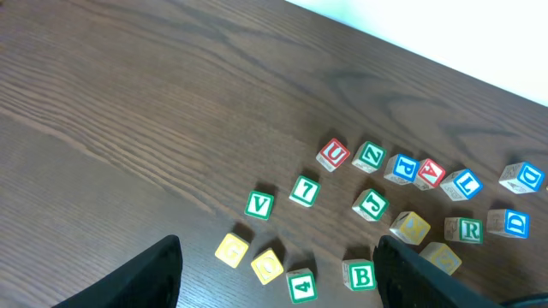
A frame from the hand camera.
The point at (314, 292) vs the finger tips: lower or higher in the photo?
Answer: Lower.
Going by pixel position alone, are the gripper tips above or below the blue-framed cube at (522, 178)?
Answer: Below.
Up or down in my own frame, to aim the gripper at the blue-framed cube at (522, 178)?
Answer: Down.
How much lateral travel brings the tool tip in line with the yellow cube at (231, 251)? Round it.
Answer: Left by 5 cm.
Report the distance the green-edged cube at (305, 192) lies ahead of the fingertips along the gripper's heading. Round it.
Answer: Approx. 22 cm.
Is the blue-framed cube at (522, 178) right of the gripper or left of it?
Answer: Right.
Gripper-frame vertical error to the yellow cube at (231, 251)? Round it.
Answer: Down by 18 cm.
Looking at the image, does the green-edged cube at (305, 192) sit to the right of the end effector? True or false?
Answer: True.
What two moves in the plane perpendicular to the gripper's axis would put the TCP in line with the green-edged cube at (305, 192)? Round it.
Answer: Right by 4 cm, down by 12 cm.
